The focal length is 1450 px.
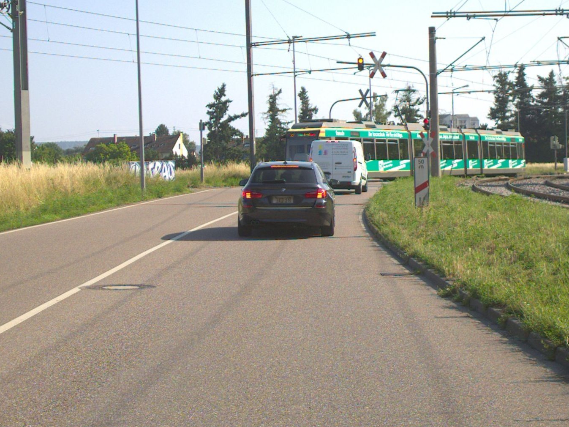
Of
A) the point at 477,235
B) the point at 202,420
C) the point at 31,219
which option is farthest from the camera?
the point at 31,219

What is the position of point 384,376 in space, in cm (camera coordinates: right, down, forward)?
(70, 114, 1016)

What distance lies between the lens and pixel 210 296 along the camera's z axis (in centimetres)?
1579

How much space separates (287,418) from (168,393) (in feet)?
3.88

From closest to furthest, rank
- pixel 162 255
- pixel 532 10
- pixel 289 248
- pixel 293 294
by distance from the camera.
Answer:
pixel 293 294 < pixel 162 255 < pixel 289 248 < pixel 532 10

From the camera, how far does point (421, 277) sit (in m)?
18.1

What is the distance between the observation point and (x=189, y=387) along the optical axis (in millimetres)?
9506

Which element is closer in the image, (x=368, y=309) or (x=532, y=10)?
(x=368, y=309)

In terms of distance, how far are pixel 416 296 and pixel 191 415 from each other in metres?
7.44

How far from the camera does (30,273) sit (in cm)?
1917

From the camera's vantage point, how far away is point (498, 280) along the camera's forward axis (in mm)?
14610

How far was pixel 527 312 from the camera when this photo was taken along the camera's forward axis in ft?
42.9

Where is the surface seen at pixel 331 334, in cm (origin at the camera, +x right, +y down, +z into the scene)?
(41, 103, 1247)

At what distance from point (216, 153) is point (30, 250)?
159ft

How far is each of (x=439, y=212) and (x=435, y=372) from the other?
1615 cm

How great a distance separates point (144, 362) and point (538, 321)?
3.39 m

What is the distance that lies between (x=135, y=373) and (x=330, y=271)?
919 centimetres

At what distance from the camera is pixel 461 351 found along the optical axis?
11.5m

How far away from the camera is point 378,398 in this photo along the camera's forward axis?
9.22 meters

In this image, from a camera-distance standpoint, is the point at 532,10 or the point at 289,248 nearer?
the point at 289,248

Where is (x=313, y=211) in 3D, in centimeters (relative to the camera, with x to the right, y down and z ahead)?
(54, -4, 2734)

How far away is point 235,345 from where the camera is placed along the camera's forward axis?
38.2ft

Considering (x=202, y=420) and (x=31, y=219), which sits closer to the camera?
(x=202, y=420)
